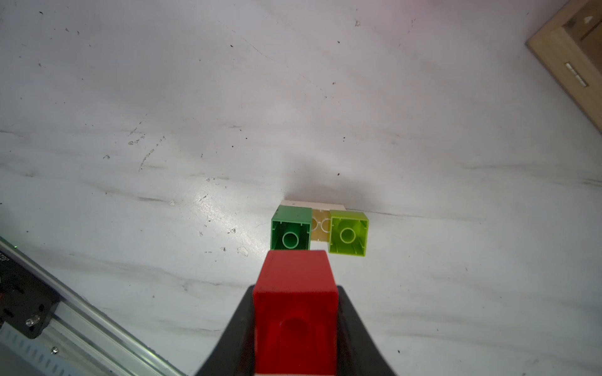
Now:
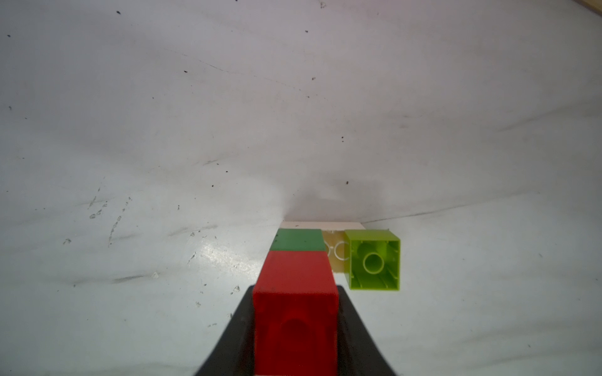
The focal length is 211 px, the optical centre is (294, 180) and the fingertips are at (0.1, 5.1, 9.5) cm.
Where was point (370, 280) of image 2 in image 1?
[344, 247]
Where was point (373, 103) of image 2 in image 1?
[376, 117]
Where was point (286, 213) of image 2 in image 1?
[285, 184]
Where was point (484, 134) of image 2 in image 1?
[453, 167]
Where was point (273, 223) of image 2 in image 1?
[273, 189]
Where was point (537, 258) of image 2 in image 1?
[463, 270]
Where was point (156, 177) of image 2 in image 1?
[188, 127]
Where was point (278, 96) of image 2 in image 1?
[302, 89]
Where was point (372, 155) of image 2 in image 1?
[363, 158]
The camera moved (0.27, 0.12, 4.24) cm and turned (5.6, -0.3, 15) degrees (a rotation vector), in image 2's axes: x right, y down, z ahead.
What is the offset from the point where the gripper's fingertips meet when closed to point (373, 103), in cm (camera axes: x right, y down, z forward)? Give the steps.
In image 1: (376, 117)
Lens distortion: small
Without the rotation = (376, 117) rotated by (-5.6, 0.3, -15) degrees = (359, 120)
Disparity in y = 120 − 103 = 17 px
Pixels from centre = 120 − 180 = -60 px
Depth = (focal length × move down − pixels from centre × move ahead) ÷ disparity = (211 × 0.12 − (-60) × 4.24) ÷ 17 = (25.32 − (-254.4)) ÷ 17 = 279.72 ÷ 17 = 16.5 cm
Right of the camera ≈ 6.2 cm
Down from the camera ≈ -5.6 cm
From the fingertips = (right, down, depth) − fingertips = (6.2, -5.6, 16.5) − (0.1, 5.1, 9.5) = (6.1, -10.7, 7.0) cm
Would the fingertips close on that exact spot? no
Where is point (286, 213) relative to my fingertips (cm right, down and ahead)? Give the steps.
In image 1: (285, 184)
Lens distortion: small
Without the rotation = (285, 184) rotated by (-5.6, 0.3, -15) degrees = (290, 207)
Disparity in y = 207 − 213 = -6 px, too small to triangulate
Depth by eye ≈ 17.7 cm
Right of the camera ≈ -0.7 cm
Down from the camera ≈ 2.6 cm
From the fingertips = (right, down, depth) − fingertips = (-0.7, 2.6, 17.7) − (0.1, 5.1, 9.5) = (-0.8, -2.5, 8.2) cm
Would the fingertips close on that exact spot? no
